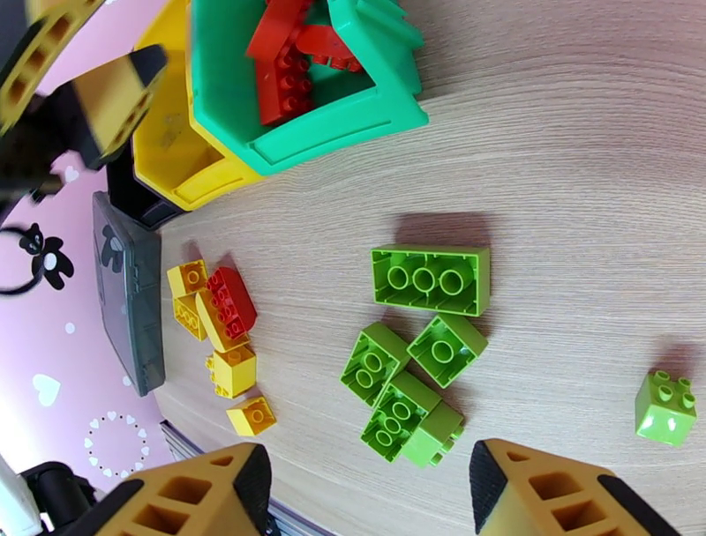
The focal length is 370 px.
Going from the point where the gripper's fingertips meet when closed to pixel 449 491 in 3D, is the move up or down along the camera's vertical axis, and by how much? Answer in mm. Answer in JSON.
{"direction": "down", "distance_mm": 115}

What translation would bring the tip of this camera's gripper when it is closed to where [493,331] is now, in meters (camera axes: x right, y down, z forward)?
(0.070, -0.019, 0.109)

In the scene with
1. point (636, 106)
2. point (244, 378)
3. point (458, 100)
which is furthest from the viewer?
point (244, 378)

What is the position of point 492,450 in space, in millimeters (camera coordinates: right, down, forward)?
(31, 42, 80)

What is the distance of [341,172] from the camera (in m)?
0.236

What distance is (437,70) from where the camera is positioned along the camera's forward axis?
18.0 centimetres

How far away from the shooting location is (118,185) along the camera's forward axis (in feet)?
1.122

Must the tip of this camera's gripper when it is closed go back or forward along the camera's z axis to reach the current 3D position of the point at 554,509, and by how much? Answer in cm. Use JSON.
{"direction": "back", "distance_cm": 3.6}

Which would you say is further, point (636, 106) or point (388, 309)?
point (388, 309)

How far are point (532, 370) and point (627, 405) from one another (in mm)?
65

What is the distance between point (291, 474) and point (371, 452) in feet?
0.496

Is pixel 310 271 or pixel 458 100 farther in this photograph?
pixel 310 271

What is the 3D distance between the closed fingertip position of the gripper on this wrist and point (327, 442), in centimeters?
24.9

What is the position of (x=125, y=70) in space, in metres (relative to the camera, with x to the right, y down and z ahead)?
(-0.130, -0.113, 0.143)

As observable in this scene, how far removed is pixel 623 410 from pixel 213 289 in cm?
34.2

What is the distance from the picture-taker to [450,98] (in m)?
0.181

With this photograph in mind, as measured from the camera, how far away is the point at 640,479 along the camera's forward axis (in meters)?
0.151

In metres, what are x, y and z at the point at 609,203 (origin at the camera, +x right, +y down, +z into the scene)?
(0.117, -0.036, 0.145)

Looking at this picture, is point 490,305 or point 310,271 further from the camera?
point 310,271

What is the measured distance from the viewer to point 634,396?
0.500 ft

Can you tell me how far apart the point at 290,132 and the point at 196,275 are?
23.0 cm

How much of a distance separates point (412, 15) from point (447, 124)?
0.249ft

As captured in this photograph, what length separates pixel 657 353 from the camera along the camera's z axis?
141 millimetres

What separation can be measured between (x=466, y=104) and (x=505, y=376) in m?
0.154

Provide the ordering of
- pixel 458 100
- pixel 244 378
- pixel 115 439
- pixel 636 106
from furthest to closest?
pixel 115 439
pixel 244 378
pixel 458 100
pixel 636 106

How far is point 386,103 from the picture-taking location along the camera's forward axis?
0.522ft

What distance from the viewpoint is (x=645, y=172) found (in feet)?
0.424
